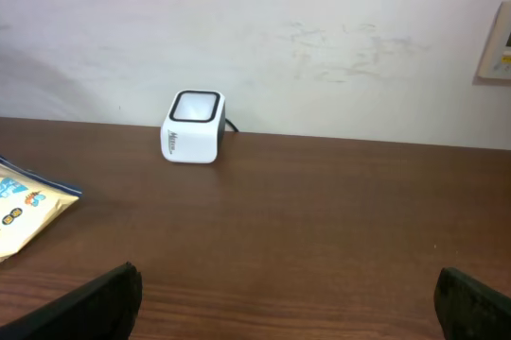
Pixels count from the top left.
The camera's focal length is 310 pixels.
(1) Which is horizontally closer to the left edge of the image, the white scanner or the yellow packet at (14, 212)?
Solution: The yellow packet
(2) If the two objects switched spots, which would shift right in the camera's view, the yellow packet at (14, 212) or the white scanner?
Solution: The yellow packet
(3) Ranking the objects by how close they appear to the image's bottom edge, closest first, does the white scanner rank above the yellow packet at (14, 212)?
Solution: No
